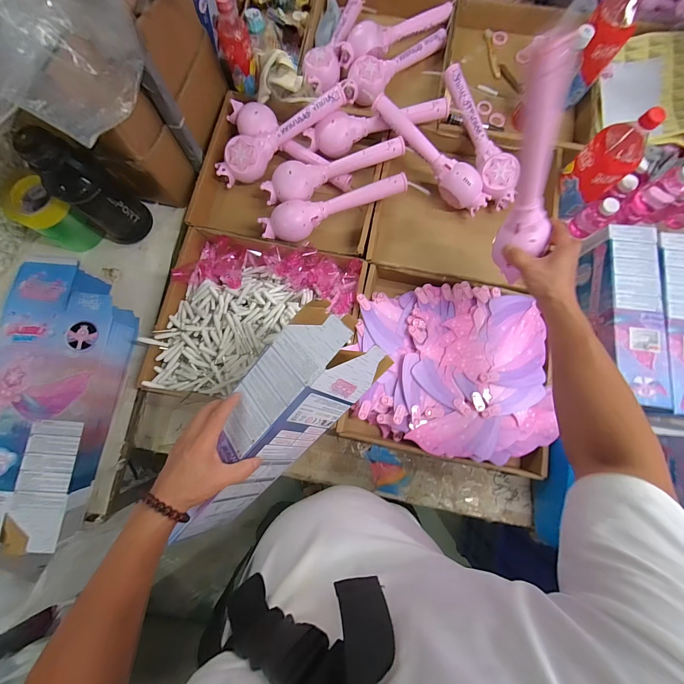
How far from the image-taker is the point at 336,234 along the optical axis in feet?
2.21

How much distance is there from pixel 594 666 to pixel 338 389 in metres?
0.30

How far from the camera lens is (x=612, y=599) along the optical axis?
6.83 inches

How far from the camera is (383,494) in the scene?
1.865 ft

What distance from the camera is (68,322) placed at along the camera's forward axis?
0.54 m

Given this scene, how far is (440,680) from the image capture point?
160 millimetres

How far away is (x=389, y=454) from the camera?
0.58 metres

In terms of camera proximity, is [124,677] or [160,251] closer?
[124,677]

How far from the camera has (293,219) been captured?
1.960 ft

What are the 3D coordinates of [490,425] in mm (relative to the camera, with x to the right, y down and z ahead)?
(274, 154, 543)

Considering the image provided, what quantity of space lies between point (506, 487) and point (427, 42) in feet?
3.45

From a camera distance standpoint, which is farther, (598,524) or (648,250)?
(648,250)

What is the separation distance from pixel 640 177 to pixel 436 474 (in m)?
0.76

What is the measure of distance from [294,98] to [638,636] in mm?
917

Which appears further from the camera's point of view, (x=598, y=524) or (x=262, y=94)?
(x=262, y=94)

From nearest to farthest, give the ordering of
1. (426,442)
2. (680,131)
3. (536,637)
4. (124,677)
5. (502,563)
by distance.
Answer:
(536,637), (124,677), (426,442), (680,131), (502,563)

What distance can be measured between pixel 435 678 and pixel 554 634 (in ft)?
0.23

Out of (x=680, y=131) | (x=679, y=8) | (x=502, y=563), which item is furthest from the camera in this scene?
(x=679, y=8)

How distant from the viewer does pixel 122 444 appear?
580mm

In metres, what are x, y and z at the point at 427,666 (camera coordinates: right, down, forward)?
(0.049, 0.185, 0.168)

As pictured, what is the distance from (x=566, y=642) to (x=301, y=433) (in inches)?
12.26

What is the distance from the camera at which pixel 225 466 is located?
361mm

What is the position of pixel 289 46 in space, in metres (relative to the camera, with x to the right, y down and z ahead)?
(-0.135, -0.766, 0.763)
